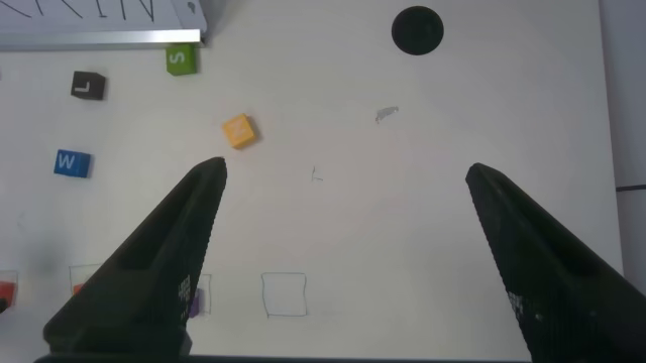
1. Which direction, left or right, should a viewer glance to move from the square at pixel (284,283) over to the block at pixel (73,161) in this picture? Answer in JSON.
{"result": "left"}
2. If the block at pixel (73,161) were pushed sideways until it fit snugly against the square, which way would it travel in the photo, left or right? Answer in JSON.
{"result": "right"}
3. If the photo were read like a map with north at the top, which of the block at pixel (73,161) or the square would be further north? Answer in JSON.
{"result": "the block"}
